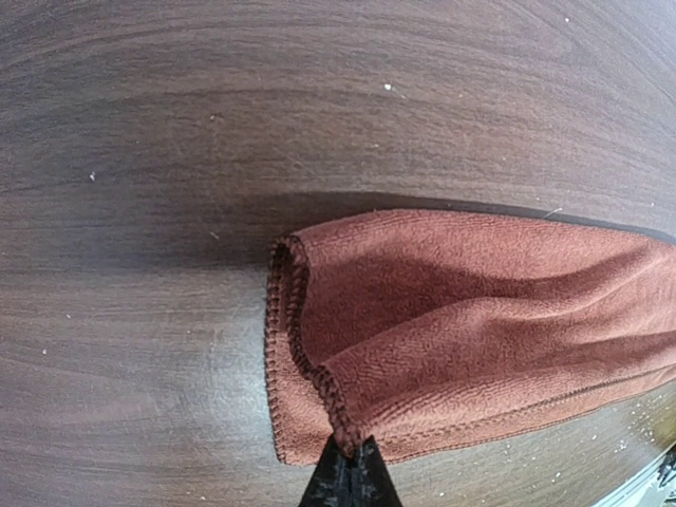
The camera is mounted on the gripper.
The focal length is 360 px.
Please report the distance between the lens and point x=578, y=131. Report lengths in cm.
17.5 cm

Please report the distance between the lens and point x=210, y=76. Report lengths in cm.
12.2 cm

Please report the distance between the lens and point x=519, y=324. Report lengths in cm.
17.7 cm

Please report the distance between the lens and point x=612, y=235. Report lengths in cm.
19.7 cm

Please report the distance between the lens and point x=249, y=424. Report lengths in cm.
15.7 cm

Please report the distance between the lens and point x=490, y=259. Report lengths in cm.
16.8 cm

